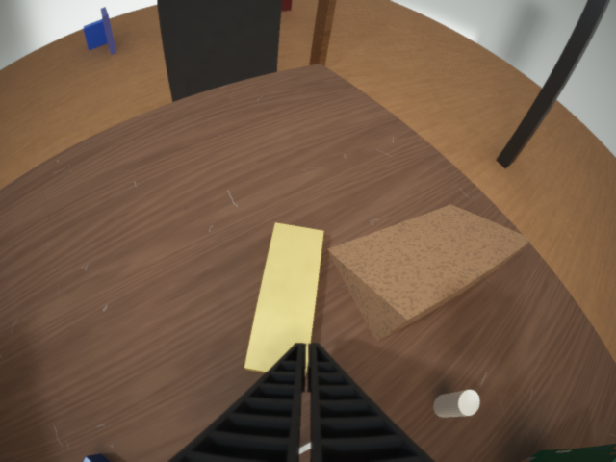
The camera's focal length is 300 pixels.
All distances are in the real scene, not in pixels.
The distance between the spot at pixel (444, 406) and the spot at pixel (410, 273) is 0.085 metres.
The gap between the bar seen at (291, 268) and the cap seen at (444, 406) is 0.085 metres.
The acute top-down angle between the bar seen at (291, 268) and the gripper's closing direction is 84 deg.
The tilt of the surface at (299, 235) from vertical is 90 deg.
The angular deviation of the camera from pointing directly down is 34 deg.
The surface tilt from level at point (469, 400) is 0 deg.
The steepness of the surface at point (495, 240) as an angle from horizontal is 33 deg.
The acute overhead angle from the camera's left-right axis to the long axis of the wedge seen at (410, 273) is 24 deg.
